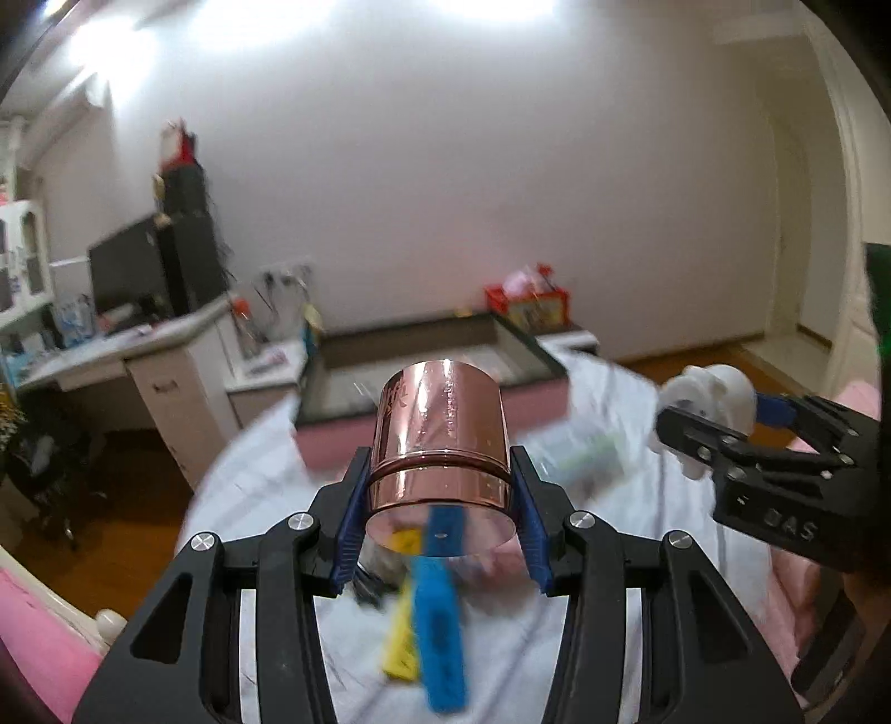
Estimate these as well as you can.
Determine whether the shiny copper cup is narrower than 2 cm. Write 1 for yes and 0 for no.
=> 0
How much distance separates the camera from the shiny copper cup in centimetres? Tell me briefly.
=> Its depth is about 9.3 cm.
